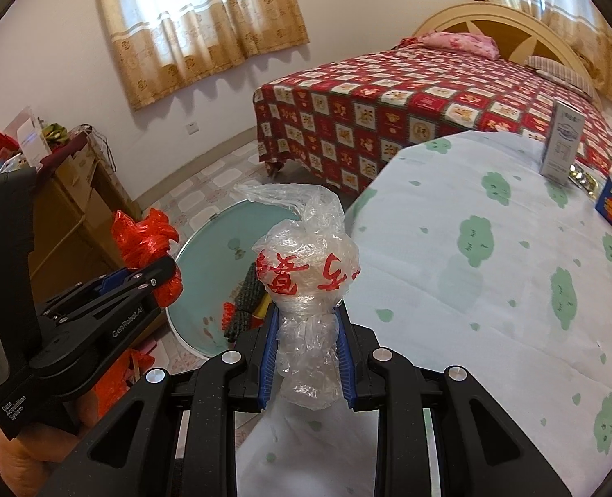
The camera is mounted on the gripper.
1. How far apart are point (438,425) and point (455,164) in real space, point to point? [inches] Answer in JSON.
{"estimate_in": 13.2}
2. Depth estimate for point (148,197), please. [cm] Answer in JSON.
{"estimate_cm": 165.8}
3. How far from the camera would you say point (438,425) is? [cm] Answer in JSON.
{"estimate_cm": 5.4}
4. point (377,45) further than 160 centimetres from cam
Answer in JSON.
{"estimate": true}
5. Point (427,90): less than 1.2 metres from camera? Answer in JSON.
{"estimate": true}
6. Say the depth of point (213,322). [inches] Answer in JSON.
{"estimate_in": 13.1}
